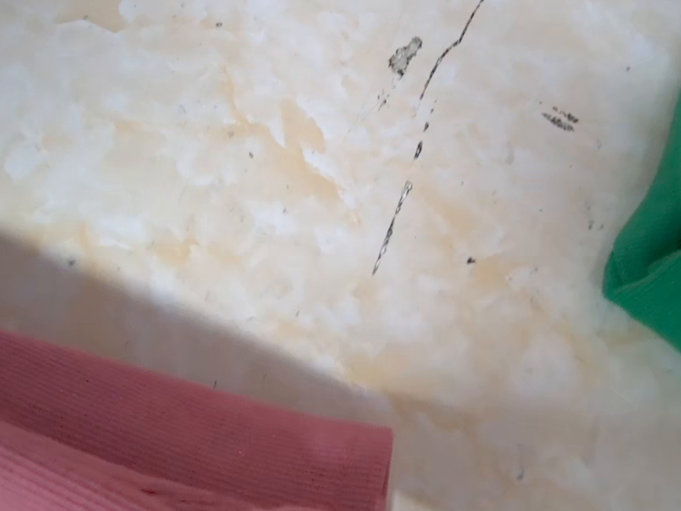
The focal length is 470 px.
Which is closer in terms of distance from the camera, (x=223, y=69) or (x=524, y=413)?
(x=524, y=413)

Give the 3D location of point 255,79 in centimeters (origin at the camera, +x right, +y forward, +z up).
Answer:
(-3.8, 21.4, 7.1)

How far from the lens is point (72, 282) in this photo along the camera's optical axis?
6.87 inches

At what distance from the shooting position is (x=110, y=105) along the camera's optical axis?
0.204 m

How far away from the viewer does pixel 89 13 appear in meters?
0.219

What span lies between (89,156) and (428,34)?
16.0 centimetres

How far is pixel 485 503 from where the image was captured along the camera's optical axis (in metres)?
0.159

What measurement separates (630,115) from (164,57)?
212mm

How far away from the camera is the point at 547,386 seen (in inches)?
6.92

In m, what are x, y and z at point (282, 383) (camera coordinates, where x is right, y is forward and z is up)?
(-0.022, 0.168, -0.045)

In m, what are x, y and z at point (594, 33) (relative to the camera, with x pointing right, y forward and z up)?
(0.122, 0.240, 0.099)

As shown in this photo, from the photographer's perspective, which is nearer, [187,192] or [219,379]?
[219,379]

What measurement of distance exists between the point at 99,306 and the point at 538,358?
16.9cm

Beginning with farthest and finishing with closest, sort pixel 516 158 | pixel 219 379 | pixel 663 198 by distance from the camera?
1. pixel 516 158
2. pixel 663 198
3. pixel 219 379

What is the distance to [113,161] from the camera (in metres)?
0.194

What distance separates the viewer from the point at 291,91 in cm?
21.4

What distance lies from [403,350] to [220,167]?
0.336 ft

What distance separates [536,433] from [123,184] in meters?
0.185

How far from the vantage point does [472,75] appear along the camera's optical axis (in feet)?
0.739

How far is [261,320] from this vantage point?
17.6 centimetres

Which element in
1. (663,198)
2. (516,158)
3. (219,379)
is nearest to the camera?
(219,379)

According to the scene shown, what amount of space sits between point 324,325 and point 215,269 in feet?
0.156

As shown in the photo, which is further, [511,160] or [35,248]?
[511,160]
